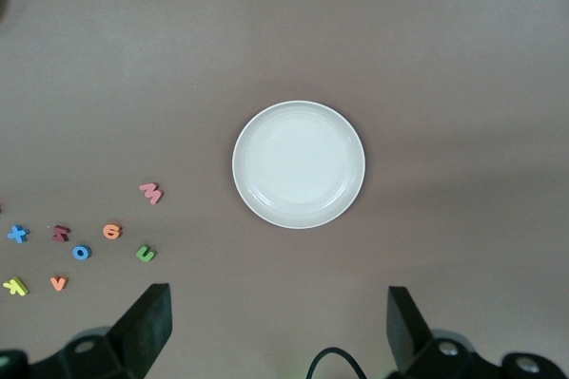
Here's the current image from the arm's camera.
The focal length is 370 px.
Input: Please give the three-axis offset from the jaws to the plate @ (299, 161). Report lengths in centimeters.
Output: right by 0.3cm / up by 1.1cm / forward by 41.1cm
